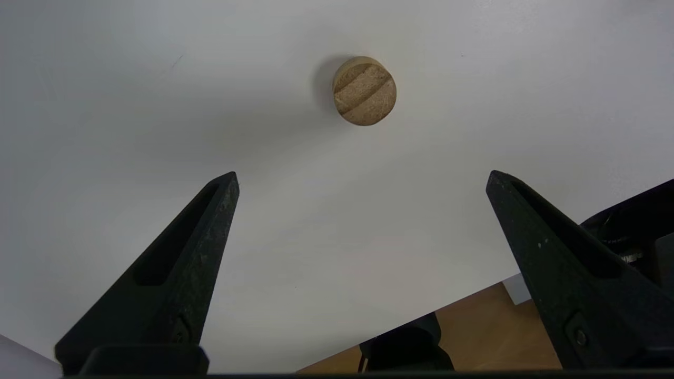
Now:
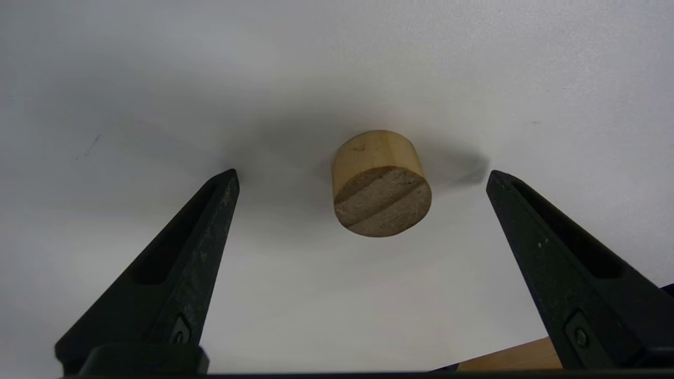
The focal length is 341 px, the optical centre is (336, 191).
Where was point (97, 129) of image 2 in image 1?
[183, 50]
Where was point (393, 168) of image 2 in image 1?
[370, 65]
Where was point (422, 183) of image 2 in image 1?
[389, 78]
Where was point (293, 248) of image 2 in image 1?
[303, 160]
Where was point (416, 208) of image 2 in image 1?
[387, 99]
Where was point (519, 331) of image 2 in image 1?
[488, 268]
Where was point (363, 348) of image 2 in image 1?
[356, 283]
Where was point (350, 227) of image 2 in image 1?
[344, 115]
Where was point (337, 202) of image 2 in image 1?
[336, 92]
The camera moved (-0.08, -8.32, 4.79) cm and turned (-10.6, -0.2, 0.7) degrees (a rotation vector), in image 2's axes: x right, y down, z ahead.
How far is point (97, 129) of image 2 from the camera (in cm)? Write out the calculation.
Same point in image 1: (183, 50)
Lens distortion: small
Corrected for the turn = (183, 50) rotated by (10.6, 0.2, -0.7) degrees = (167, -28)
Shift in y = -28 - 129 = -157 px
Pixels from centre = -28 - 191 = -219 px
Depth = (focal length * move down - pixels from centre * move ahead) / shift = (341 * (-8.32) - (-219) * 4.79) / (-157) = (-2837.12 - (-1049.01)) / (-157) = -1788.11 / (-157) = 11.4 cm
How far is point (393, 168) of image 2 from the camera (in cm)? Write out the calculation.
Same point in image 1: (370, 65)
Lens distortion: small
Corrected for the turn = (370, 65) rotated by (10.6, 0.2, -0.7) degrees = (372, -13)
Shift in y = -13 - 168 = -181 px
Pixels from centre = -13 - 191 = -204 px
Depth = (focal length * move down - pixels from centre * move ahead) / shift = (341 * (-8.32) - (-204) * 4.79) / (-181) = (-2837.12 - (-977.16)) / (-181) = -1859.96 / (-181) = 10.3 cm
